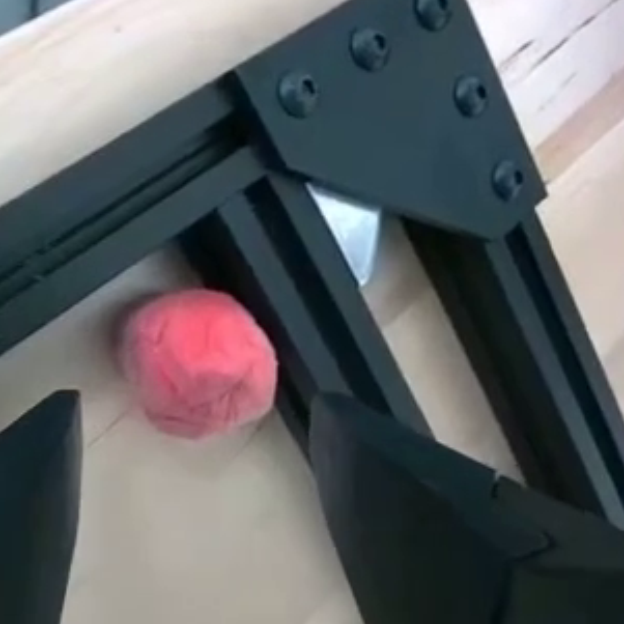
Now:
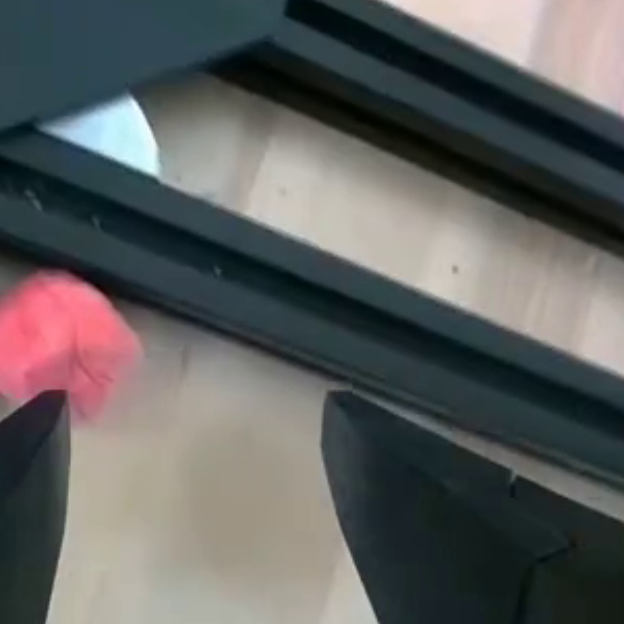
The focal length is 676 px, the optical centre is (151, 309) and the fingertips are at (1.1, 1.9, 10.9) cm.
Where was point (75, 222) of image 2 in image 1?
[285, 275]
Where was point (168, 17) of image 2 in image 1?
[442, 176]
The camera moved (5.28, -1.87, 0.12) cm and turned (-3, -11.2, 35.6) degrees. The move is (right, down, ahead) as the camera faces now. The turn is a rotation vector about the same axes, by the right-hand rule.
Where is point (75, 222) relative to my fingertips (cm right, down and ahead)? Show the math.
Match in image 1: (285, 275)
Lens distortion: small
Corrected for the turn = (285, 275) rotated by (3, 11.2, -35.6) degrees = (362, 121)
Shift in x = 362 − 75 = 287 px
Pixels from centre = 362 − 151 = 211 px
Depth = (focal length × move right − pixels from centre × move ahead) ÷ shift = (676 × 5.28 − 211 × 0.12) ÷ 287 = (3569.28 − 25.32) ÷ 287 = 3543.96 ÷ 287 = 12.3 cm
Right of the camera = (x − centre x) × depth ÷ focal length = (75 − 151) × 12.3 ÷ 676 = -1.4 cm
Down from the camera = (y − centre y) × depth ÷ focal length = (222 − 309) × 12.3 ÷ 676 = -1.6 cm
Offset = (right, down, depth) − fingertips = (-1.4, -1.6, 12.3) − (1.1, 1.9, 10.9) = (-2.5, -3.5, 1.4) cm
Is that point where the fingertips would close? no
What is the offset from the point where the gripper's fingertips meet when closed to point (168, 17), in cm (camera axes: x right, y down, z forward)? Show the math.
Match in image 1: (442, 176)
Lens distortion: small
Corrected for the turn = (442, 176) rotated by (3, 11.2, -35.6) degrees = (448, -78)
Shift in x = 448 − 168 = 280 px
Pixels from centre = 448 − 151 = 297 px
Depth = (focal length × move right − pixels from centre × move ahead) ÷ shift = (676 × 5.28 − 297 × 0.12) ÷ 280 = (3569.28 − 35.64) ÷ 280 = 3533.64 ÷ 280 = 12.6 cm
Right of the camera = (x − centre x) × depth ÷ focal length = (168 − 151) × 12.6 ÷ 676 = 0.3 cm
Down from the camera = (y − centre y) × depth ÷ focal length = (17 − 309) × 12.6 ÷ 676 = -5.4 cm
Offset = (right, down, depth) − fingertips = (0.3, -5.4, 12.6) − (1.1, 1.9, 10.9) = (-0.8, -7.3, 1.7) cm
Is that point where the fingertips would close? no
